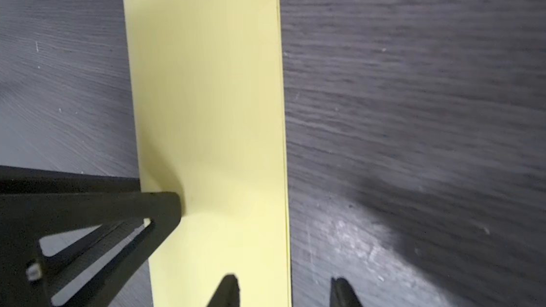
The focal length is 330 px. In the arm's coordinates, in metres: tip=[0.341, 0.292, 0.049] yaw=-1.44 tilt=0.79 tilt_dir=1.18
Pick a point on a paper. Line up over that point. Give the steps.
Paper: pixel (203, 33)
Going straight down, the gripper lands at: (341, 247)
Gap right in the image ≈ -0.070 m
Gap up in the image ≈ 0.075 m
Image right, in the arm's axes = (cos(yaw), sin(yaw)) = (cos(-1.44), sin(-1.44)) = (0.130, -0.991)
Image up, in the arm's axes = (-sin(yaw), cos(yaw)) = (0.991, 0.130)
Move = gap right · image right + gap up · image up = -0.070 · (0.130, -0.991) + 0.075 · (0.991, 0.130) = (0.065, 0.079) m
Goal = tip + move = (0.341, 0.292) + (0.065, 0.079) = (0.406, 0.371) m
Length of the move = √(0.065² + 0.079²) = 0.102 m
Lined up already (within 0.02 m)? 0.102 ≥ 0.02, so no
